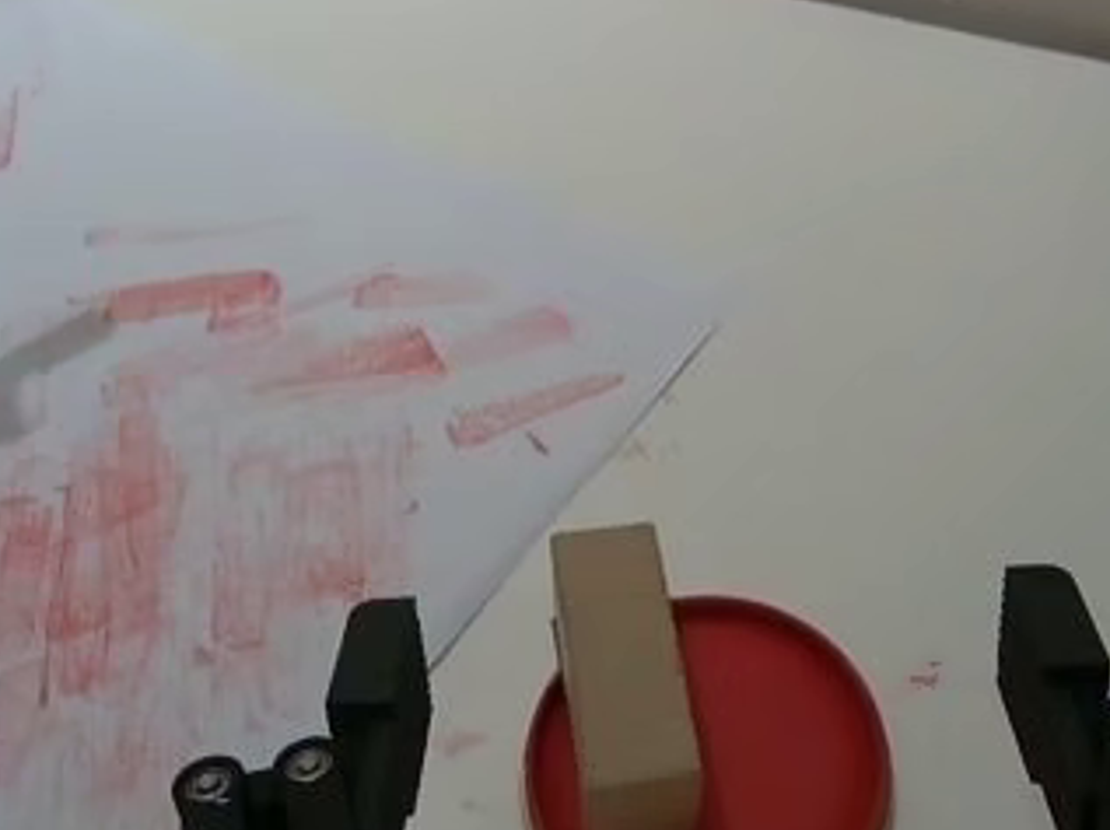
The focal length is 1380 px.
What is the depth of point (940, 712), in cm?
25.8
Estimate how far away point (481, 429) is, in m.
0.309
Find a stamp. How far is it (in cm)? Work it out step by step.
Position in the image: (618, 684)
Opposite edges: (565, 698), (686, 679)
Size in the image = √((686 - 565)² + (698 - 679)²) = 122 px
Real size ≈ 1.9 cm
Distance = focal length · real size / size in the image = 1380 · 1.9 / 122 = 21.5 cm
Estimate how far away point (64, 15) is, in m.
0.423
